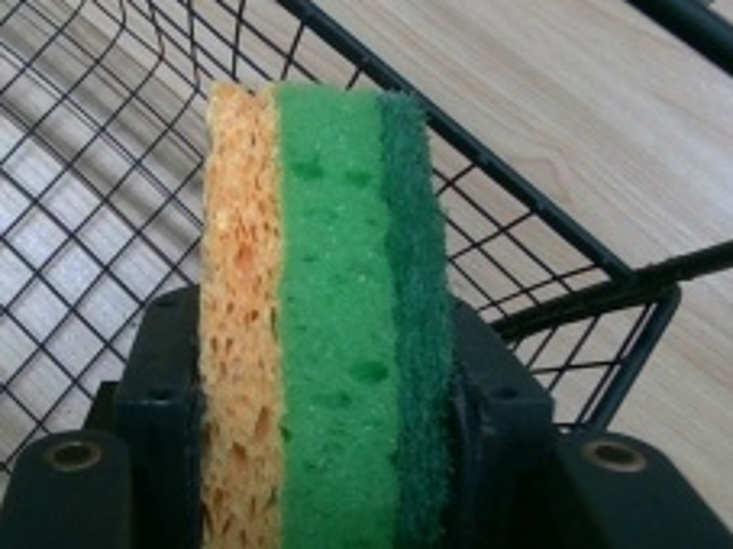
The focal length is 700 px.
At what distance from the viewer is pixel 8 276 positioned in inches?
6.37

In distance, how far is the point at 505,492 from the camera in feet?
0.251

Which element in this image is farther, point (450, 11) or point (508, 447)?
point (450, 11)

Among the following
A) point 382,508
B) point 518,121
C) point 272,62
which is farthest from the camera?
point 518,121

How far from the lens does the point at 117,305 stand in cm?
16.8

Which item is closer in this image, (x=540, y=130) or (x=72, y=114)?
(x=72, y=114)

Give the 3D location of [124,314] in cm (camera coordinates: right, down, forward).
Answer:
(-6.0, 1.0, 16.8)

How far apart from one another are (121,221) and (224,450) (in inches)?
4.65

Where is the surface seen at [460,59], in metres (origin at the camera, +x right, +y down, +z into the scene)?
(0.027, -0.064, 0.219)

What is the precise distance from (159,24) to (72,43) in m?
0.026

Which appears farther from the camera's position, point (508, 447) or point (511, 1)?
point (511, 1)

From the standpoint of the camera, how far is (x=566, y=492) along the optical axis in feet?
0.232

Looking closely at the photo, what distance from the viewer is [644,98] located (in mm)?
235

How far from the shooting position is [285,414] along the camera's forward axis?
0.069m

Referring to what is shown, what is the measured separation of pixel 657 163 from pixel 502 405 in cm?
17.7

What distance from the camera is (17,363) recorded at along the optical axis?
0.157 m

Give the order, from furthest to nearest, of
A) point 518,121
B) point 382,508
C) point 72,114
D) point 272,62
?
point 518,121, point 272,62, point 72,114, point 382,508

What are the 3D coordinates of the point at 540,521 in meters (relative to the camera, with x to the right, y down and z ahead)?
(0.017, 0.025, 0.074)

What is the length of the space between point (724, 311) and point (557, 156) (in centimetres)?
6.5

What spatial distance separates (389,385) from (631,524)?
0.024m

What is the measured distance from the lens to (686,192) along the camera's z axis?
230 mm

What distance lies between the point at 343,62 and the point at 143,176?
0.068 meters

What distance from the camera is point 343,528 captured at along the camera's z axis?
69mm
